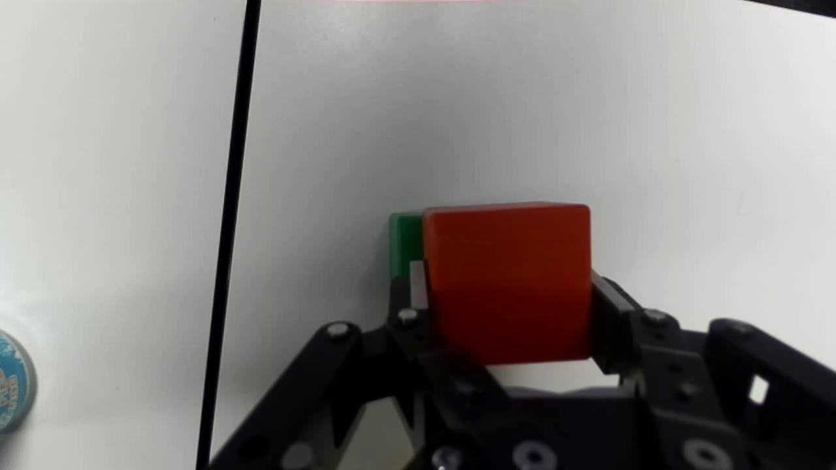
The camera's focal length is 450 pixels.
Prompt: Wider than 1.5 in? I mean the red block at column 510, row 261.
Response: Yes

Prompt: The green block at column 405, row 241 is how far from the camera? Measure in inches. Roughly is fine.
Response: About 8 in

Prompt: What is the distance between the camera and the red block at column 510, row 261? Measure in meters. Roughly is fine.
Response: About 0.14 m

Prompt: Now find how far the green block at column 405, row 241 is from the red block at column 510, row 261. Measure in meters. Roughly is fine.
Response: About 0.06 m

